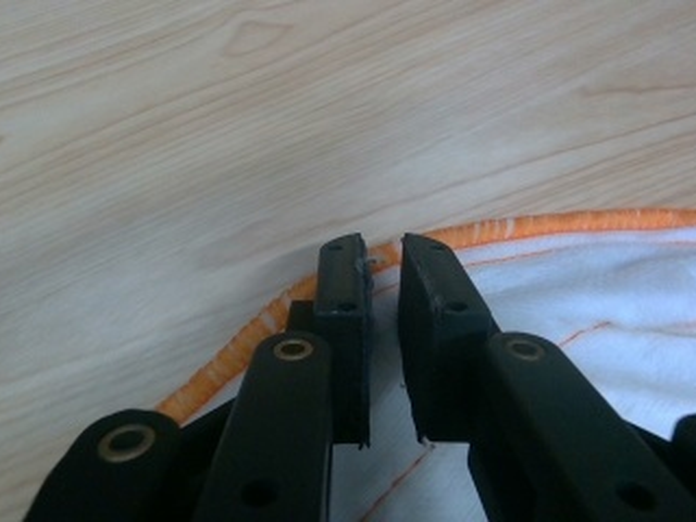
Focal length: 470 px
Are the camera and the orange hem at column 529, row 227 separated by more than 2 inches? Yes
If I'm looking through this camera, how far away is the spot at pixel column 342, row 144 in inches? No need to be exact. Roughly 5 inches
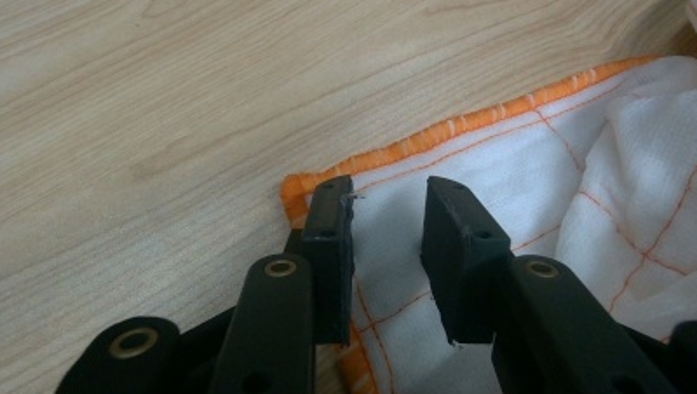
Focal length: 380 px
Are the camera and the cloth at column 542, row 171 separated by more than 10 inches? No
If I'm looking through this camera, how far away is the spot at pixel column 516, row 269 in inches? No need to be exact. Roughly 3 inches
